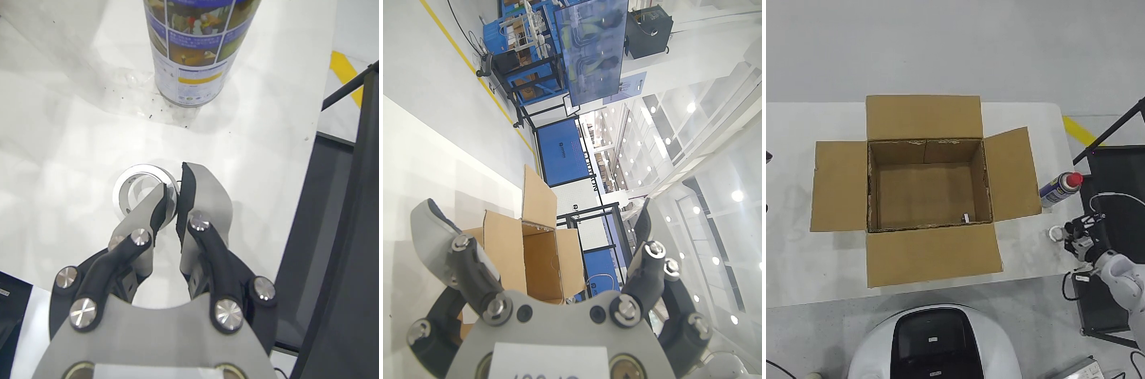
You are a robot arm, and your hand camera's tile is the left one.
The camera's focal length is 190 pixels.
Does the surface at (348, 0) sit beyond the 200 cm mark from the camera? no
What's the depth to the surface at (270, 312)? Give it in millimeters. around 68 mm
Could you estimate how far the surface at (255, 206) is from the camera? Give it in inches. around 7.1 in
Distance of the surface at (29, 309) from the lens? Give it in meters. around 0.385 m
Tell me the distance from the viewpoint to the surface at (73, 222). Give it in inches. around 6.7 in
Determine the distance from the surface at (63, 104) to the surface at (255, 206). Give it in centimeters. around 21.0 cm
